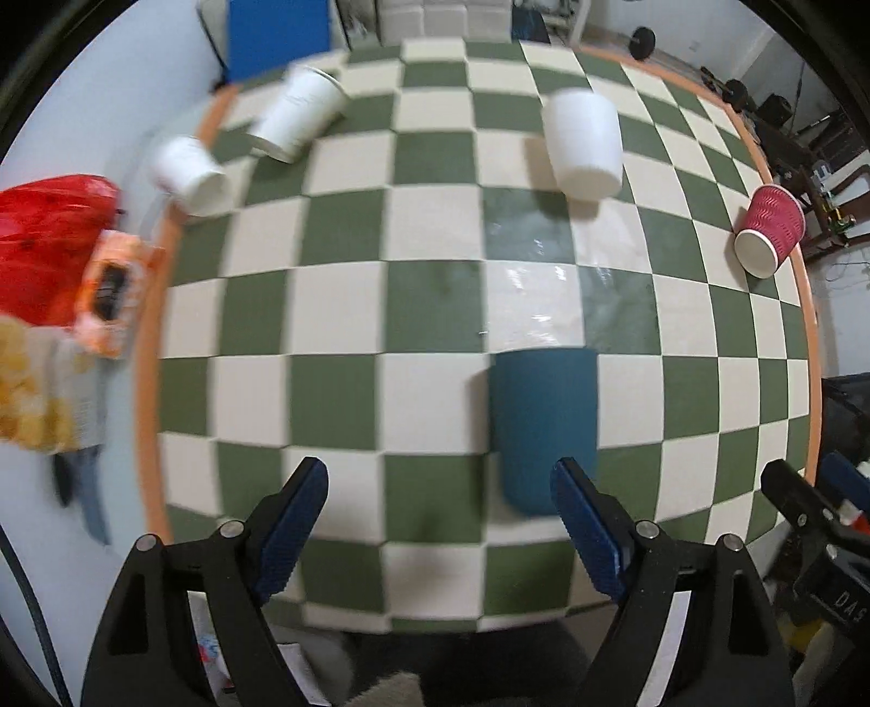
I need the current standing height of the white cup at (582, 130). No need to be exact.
8 cm
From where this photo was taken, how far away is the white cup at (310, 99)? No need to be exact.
22 cm
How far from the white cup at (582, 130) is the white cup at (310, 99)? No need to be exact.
25 cm
